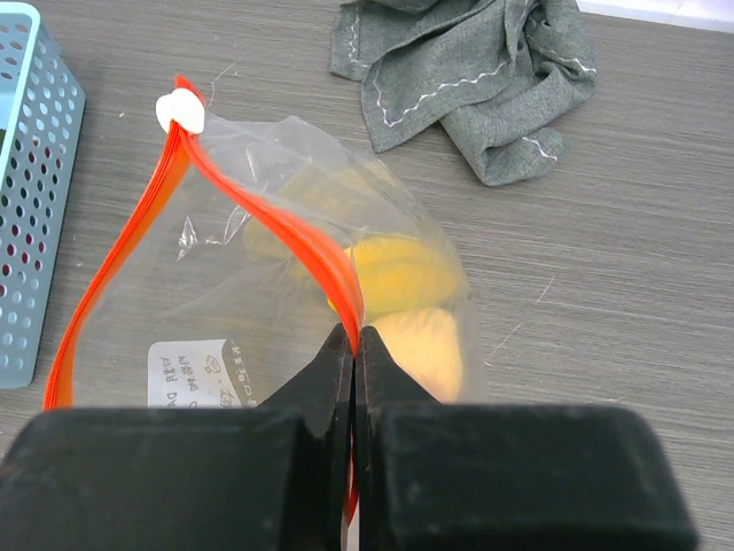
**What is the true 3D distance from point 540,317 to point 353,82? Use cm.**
Roughly 28 centimetres.

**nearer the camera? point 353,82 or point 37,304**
I'd say point 37,304.

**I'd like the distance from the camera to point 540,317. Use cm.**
Depth: 36 centimetres.

